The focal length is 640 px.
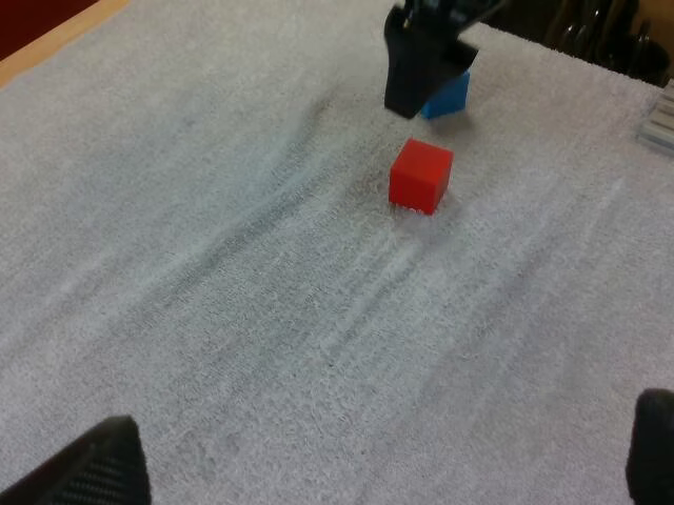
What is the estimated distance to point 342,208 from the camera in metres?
0.512

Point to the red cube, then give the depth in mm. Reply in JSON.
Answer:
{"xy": [420, 175], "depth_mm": 486}

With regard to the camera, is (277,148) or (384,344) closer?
(384,344)

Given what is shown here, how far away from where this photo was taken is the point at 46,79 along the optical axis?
0.607m

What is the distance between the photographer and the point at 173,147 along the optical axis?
0.554 meters

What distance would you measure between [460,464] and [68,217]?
13.78 inches

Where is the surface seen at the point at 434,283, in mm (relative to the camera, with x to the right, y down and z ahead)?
(61, 14, 467)

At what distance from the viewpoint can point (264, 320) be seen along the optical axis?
1.483ft

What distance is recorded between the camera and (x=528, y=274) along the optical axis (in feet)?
1.541

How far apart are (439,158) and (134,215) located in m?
0.244

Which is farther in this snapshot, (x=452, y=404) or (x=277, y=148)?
(x=277, y=148)

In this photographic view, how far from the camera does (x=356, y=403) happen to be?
0.413 meters

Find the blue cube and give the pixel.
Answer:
[448, 95]

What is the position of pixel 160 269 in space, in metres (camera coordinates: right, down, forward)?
(-0.141, 0.004, 0.479)

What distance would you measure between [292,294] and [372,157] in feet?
0.497

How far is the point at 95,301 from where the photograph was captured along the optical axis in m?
0.463

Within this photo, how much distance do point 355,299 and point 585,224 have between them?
188 millimetres

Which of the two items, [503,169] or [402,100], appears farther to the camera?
[503,169]

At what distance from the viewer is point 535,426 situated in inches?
15.78
